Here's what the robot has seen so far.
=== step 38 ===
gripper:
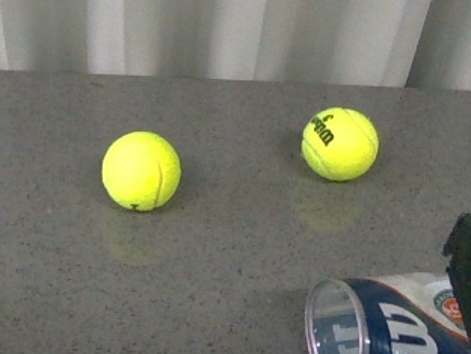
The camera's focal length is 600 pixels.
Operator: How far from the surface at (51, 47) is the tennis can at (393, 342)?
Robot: The estimated distance from the surface at (51, 47) to the tennis can at (393, 342) is 21.1 inches.
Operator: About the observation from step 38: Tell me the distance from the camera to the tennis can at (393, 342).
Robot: Looking through the camera, the tennis can at (393, 342) is about 13.1 inches away.
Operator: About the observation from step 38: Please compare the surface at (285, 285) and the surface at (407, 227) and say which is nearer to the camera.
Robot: Between the surface at (407, 227) and the surface at (285, 285), the nearer to the camera turns out to be the surface at (285, 285).
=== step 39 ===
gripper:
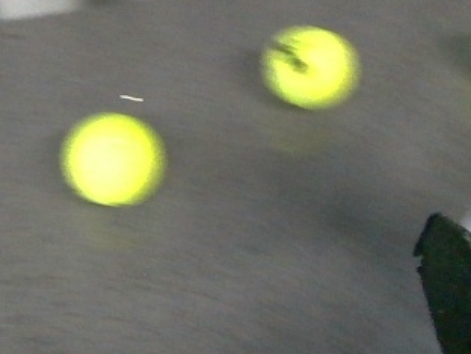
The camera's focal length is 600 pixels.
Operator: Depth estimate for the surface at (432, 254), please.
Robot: In camera coordinates, the surface at (432, 254) has a depth of 4.1 inches.
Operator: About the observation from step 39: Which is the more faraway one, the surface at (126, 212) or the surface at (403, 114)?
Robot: Of the two, the surface at (126, 212) and the surface at (403, 114), the farther is the surface at (403, 114).
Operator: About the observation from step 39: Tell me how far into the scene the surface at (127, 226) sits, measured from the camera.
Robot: The distance from the camera to the surface at (127, 226) is 17.7 inches.
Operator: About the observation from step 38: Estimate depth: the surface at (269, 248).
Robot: The surface at (269, 248) lies at roughly 20.1 inches from the camera.
